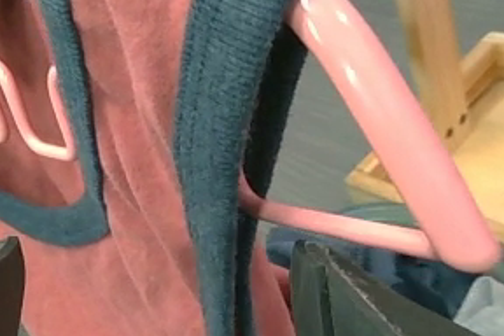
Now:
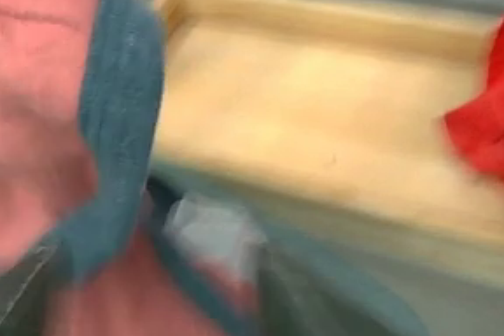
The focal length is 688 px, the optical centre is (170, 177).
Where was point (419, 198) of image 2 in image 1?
out of view
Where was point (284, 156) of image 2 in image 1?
out of view
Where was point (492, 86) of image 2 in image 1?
out of view
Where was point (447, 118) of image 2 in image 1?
out of view
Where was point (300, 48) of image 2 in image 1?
out of view
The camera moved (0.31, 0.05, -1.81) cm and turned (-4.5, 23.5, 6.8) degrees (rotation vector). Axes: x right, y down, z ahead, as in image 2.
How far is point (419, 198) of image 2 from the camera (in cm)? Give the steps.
Same point in image 1: out of view, so can't triangulate
Depth by eye ≈ 56.4 cm
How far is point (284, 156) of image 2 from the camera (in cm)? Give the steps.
Same point in image 1: out of view, so can't triangulate
Depth by eye ≈ 62.1 cm
